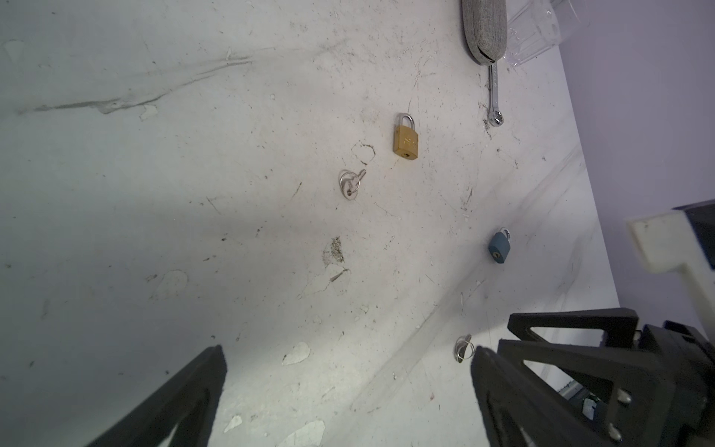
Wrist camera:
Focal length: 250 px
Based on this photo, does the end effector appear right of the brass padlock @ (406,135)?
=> no
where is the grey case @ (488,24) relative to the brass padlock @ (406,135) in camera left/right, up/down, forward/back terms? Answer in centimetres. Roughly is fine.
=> 12 cm right, 16 cm up, 8 cm forward
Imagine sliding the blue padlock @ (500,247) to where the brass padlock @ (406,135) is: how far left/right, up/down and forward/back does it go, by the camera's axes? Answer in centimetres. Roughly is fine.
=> 12 cm left, 10 cm up, 5 cm back
